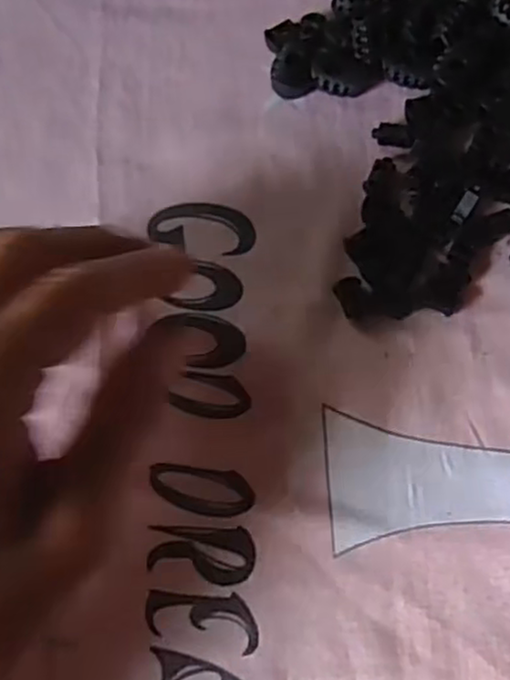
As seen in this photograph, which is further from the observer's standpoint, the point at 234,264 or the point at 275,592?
the point at 234,264

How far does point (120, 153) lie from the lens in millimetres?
280

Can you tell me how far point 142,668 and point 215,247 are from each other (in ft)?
0.47

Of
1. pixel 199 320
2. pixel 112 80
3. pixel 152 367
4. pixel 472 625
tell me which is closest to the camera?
pixel 152 367

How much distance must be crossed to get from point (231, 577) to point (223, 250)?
0.12 metres

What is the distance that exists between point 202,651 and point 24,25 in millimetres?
254

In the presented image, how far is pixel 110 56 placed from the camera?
11.49 inches

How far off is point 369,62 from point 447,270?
0.09 meters

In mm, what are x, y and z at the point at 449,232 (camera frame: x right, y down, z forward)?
(74, -41, 263)

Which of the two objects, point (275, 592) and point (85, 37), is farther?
point (85, 37)

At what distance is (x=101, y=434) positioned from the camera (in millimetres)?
197

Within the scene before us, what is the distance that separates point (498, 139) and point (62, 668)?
24.1 centimetres

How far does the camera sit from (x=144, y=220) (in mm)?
273

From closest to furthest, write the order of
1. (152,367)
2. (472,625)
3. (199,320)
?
(152,367)
(472,625)
(199,320)

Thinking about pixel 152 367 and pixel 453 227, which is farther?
pixel 453 227

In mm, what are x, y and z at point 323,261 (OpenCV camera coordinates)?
(26, -30, 264)

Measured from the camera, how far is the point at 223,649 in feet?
0.78

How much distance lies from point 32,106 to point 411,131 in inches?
6.06

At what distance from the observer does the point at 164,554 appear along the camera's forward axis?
24.5 cm

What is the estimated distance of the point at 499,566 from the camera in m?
0.24

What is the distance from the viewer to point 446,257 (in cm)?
26.2

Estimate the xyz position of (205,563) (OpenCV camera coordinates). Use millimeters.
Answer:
(-16, 73, 243)

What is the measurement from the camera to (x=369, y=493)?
0.24 metres
